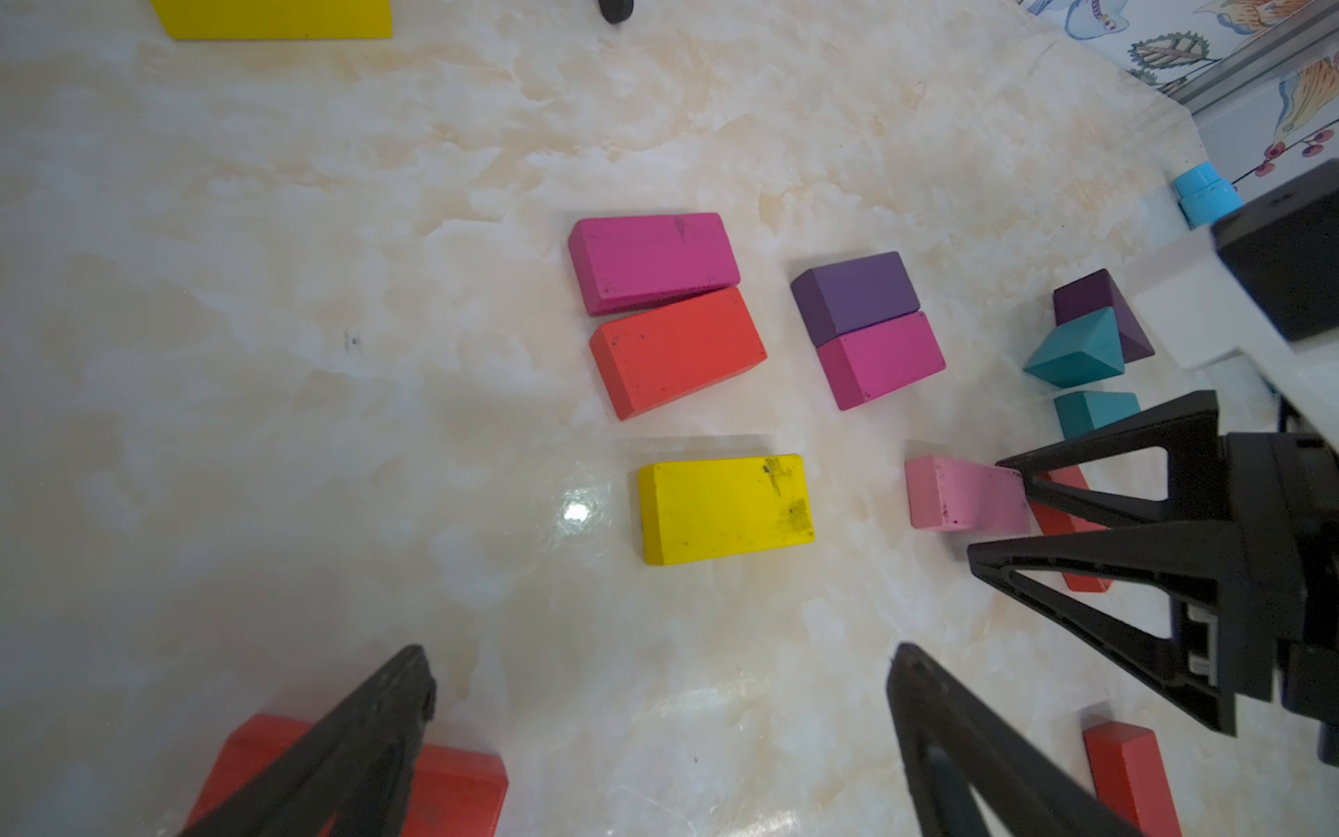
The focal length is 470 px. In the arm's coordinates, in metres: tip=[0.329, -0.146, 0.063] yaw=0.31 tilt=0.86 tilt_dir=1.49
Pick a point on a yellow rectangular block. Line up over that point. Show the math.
Yellow rectangular block: pixel (722, 509)
Spot straight below the gripper: (591, 638)
Offset right in the picture ≈ 0.038 m
Offset up in the picture ≈ 0.036 m
Picture right, in the arm's axes = (cos(yaw), sin(yaw)) = (cos(0.31), sin(0.31)) = (0.952, 0.305)
Picture up, in the arm's axes = (-sin(yaw), cos(yaw)) = (-0.305, 0.952)
Move = offset right × picture right + offset up × picture up = 0.038 × (0.952, 0.305) + 0.036 × (-0.305, 0.952) = (0.025, 0.046) m
New position = tip + move = (0.329, -0.146) + (0.025, 0.046) = (0.354, -0.100) m
Distance to move = √(0.025² + 0.046²) = 0.052 m
Lined up before the move (within 0.02 m)? 0.052 ≥ 0.02, so no
